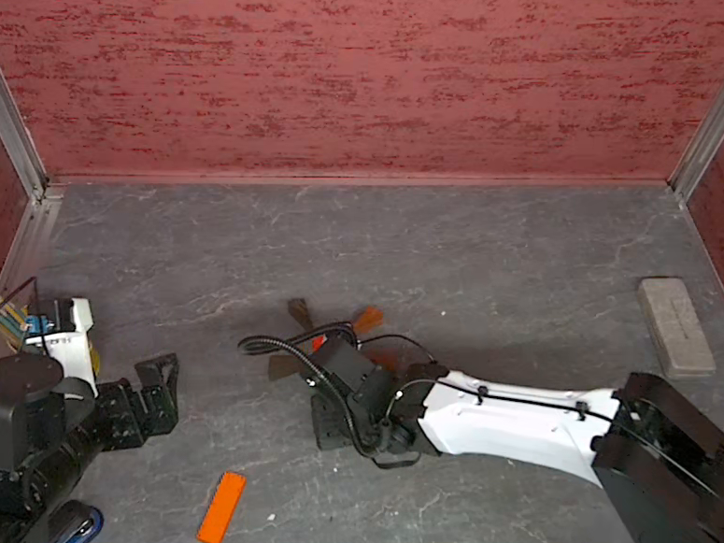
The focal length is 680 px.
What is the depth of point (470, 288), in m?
1.087
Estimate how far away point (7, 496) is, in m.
0.479
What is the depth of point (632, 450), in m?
0.479
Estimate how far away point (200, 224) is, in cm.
117.5
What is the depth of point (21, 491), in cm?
47.3
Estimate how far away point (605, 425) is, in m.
0.503
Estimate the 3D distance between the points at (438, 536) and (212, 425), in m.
0.333
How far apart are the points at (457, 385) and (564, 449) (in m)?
0.124
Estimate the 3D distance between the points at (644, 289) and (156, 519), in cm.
79.2
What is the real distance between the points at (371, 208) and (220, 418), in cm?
45.7
